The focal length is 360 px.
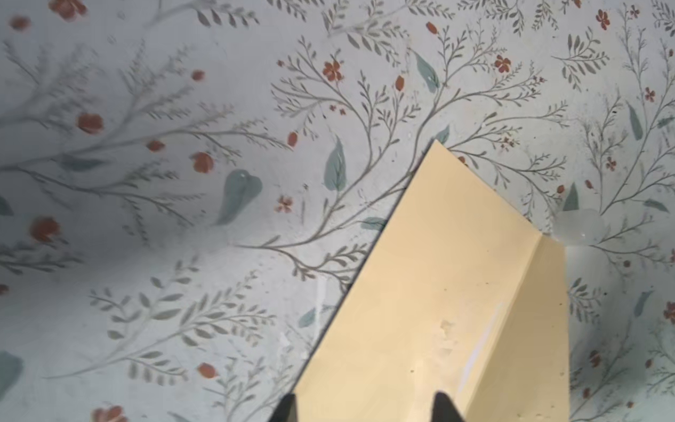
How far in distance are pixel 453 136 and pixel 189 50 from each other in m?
0.18

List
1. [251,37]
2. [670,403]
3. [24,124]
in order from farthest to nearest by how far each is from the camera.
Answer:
[670,403]
[251,37]
[24,124]

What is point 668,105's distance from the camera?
318 millimetres

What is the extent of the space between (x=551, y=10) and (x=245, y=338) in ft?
1.09

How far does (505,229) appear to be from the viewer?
0.833 ft

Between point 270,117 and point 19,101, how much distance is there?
120mm

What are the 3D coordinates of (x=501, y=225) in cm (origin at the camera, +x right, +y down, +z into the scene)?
(12.0, 1.0, 25.3)

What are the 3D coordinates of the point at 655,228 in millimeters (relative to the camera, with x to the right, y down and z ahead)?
(282, 15, 297)

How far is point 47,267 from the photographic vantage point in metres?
0.18

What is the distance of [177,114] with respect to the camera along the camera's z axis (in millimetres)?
206

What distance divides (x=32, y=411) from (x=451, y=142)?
0.879 feet

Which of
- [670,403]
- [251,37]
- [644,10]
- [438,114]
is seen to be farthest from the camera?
[644,10]

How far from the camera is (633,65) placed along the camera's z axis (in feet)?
1.02

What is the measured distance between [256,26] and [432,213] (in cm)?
15.6

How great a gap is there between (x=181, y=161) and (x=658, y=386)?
0.39 metres

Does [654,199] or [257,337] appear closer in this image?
[257,337]

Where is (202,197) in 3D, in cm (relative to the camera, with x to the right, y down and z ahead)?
(-7.3, -0.7, 20.5)

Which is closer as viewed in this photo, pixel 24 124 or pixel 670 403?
pixel 24 124

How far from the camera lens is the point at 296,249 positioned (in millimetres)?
215

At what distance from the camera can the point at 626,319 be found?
0.28 m

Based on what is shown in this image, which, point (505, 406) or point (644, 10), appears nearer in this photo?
point (505, 406)

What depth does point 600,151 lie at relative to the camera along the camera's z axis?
28.8 cm

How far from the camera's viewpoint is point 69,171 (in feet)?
0.62
